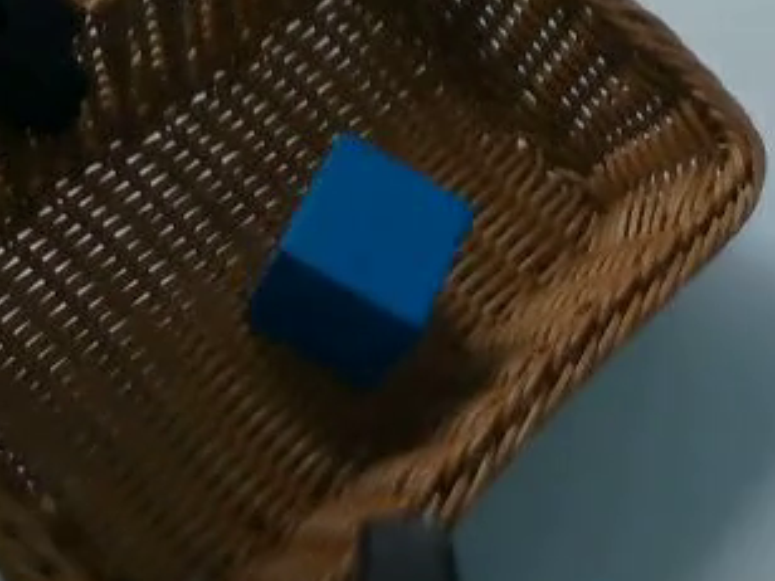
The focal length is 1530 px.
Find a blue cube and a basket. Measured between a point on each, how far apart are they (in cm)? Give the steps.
Blue cube: pixel (361, 265), depth ≈ 47.3 cm
Basket: pixel (18, 303), depth ≈ 53.6 cm
Offset across the image ≈ 11.6 cm
Depth offset = 53.6 - 47.3 = 6.3 cm
Distance = sqrt(offset across the image^2 + depth offset^2) = sqrt(11.6^2 + 6.3^2) = 13.2 cm
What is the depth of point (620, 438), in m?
0.520
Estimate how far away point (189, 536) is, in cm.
48.6
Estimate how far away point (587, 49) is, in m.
0.539
